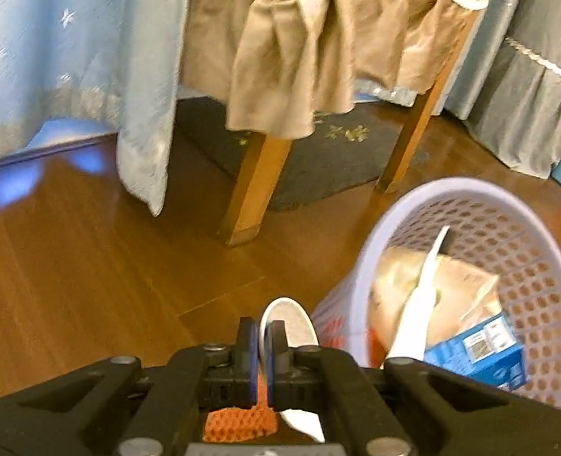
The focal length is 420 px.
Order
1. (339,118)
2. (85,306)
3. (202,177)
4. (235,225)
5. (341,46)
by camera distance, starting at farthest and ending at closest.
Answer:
(339,118) → (202,177) → (235,225) → (85,306) → (341,46)

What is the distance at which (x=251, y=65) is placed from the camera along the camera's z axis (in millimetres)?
398

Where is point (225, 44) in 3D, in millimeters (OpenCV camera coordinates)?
(-63, -212, 456)

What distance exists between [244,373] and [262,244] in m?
0.503

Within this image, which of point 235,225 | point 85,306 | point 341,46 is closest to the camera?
point 341,46

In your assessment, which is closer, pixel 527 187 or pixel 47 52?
pixel 47 52

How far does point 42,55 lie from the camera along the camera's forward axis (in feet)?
1.669

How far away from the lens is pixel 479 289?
0.278 metres

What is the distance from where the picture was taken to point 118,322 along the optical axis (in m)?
0.433

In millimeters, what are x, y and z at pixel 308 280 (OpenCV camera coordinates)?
(38, 71, 572)

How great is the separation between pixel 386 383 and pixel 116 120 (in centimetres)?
63.3

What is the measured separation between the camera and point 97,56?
56.8cm

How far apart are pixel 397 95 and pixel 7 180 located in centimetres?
106.2

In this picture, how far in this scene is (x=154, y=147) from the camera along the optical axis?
45.9 centimetres

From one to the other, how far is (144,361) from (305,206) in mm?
388

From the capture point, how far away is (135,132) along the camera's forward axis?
18.69 inches

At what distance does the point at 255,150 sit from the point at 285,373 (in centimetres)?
41.3

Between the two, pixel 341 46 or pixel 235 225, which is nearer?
pixel 341 46

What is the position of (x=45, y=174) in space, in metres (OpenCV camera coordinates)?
(-0.360, -0.081, 0.576)

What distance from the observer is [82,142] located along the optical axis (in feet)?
2.174

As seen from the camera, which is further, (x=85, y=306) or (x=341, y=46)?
(x=85, y=306)

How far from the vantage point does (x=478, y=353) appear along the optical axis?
0.251 meters

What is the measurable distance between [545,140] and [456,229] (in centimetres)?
117.6
